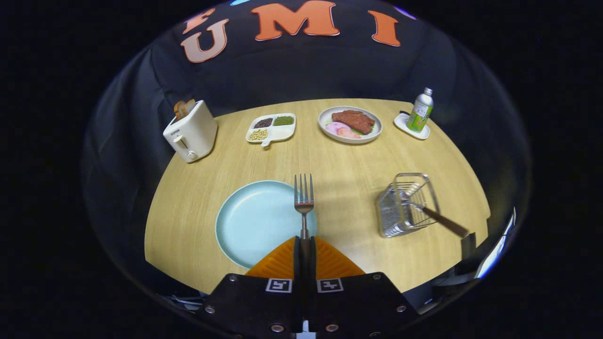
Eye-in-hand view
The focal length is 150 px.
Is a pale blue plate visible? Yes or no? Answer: yes
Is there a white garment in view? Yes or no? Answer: no
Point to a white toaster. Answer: (191, 133)
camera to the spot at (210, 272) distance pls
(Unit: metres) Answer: 0.215
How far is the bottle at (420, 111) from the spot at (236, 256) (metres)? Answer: 0.638
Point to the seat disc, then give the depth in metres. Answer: not in view
